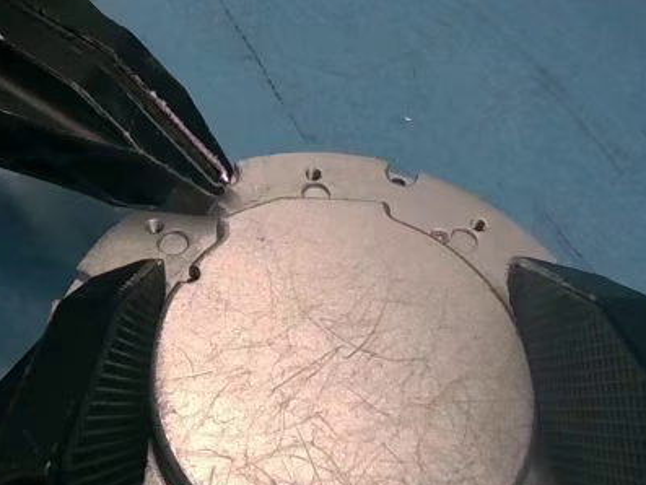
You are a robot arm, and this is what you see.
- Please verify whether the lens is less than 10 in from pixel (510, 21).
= yes
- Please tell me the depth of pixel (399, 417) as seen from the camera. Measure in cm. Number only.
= 9.2
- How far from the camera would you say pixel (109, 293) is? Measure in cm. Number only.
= 8.6
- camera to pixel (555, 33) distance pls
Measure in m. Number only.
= 0.221
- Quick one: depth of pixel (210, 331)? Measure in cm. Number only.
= 9.6
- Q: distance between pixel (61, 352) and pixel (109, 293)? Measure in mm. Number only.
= 14
